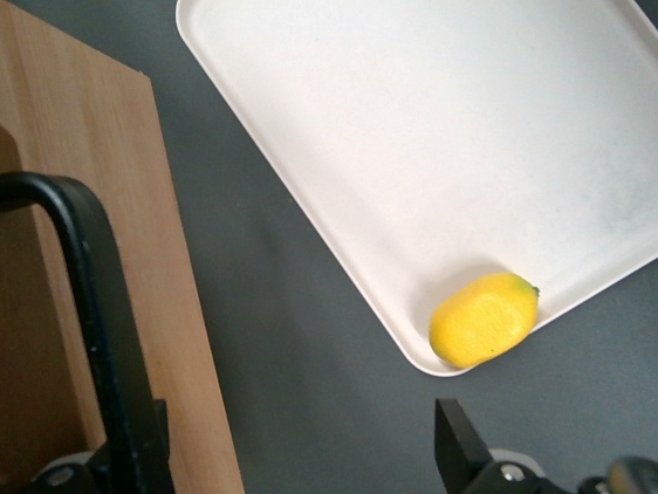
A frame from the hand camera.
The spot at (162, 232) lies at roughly 242 mm from the camera.
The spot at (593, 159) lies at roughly 320 mm from the camera.
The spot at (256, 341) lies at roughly 391 mm from the camera.
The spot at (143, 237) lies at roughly 225 mm from the camera.
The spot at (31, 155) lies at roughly 166 mm from the camera.
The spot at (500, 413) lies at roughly 352 mm from the camera.
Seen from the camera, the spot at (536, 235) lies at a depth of 332 mm.
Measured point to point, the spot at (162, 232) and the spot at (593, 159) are 293 mm apart.
